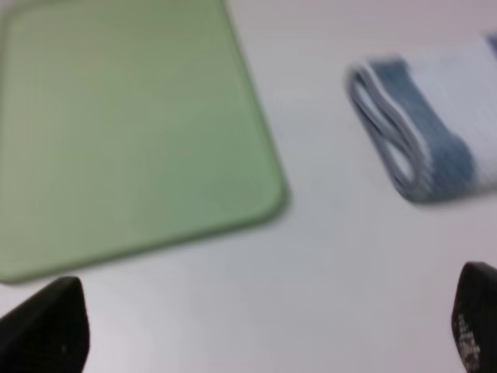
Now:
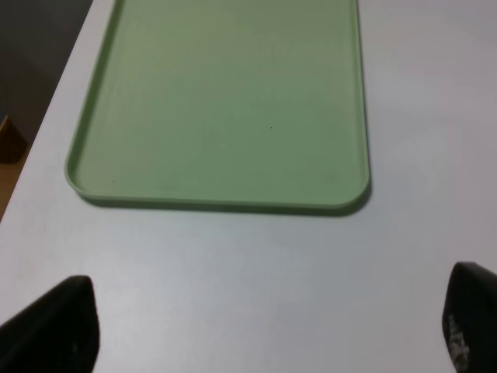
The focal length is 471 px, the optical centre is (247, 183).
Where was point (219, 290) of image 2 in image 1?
[168, 336]
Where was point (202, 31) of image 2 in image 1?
[79, 81]
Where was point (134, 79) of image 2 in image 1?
[21, 147]
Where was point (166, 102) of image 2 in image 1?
[62, 162]
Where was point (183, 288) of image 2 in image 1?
[131, 347]
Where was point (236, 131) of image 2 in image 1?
[142, 173]
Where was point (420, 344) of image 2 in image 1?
[367, 325]
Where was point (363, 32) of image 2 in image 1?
[237, 46]
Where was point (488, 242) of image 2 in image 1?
[399, 212]
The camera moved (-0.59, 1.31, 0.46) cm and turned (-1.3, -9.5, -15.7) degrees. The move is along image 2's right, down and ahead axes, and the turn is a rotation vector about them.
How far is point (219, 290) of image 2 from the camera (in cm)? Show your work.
Match in image 1: (168, 336)
Lens distortion: small
Corrected for the turn = (168, 336) rotated by (1.3, 9.5, 15.7) degrees = (210, 306)
Disparity in y = 306 - 290 = 16 px
Pixels from centre = 306 - 183 = 123 px
Depth = (focal length * move down - pixels from centre * move ahead) / disparity = (471 * 1.31 - 123 * 0.46) / 16 = (617.01 - 56.58) / 16 = 560.43 / 16 = 35.0 cm
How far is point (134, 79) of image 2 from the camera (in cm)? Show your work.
Match in image 1: (21, 147)
Lens distortion: small
Corrected for the turn = (21, 147) rotated by (1.3, 9.5, 15.7) degrees = (127, 93)
Disparity in y = 93 - 79 = 14 px
Pixels from centre = 93 - 183 = -90 px
Depth = (focal length * move down - pixels from centre * move ahead) / disparity = (471 * 1.31 - (-90) * 0.46) / 14 = (617.01 - (-41.4)) / 14 = 658.41 / 14 = 47.0 cm
